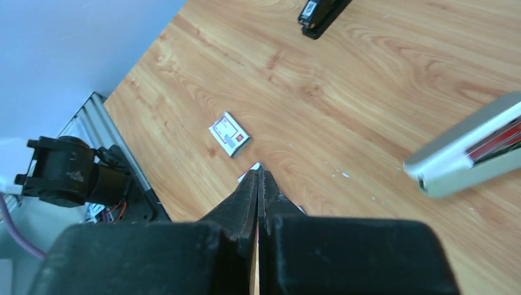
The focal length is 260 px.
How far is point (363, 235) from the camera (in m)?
0.033
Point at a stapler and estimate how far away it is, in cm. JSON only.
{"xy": [474, 153], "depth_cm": 21.6}
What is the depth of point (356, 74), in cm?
33.6
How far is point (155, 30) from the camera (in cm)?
63.0
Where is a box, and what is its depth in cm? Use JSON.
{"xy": [232, 137], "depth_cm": 37.7}
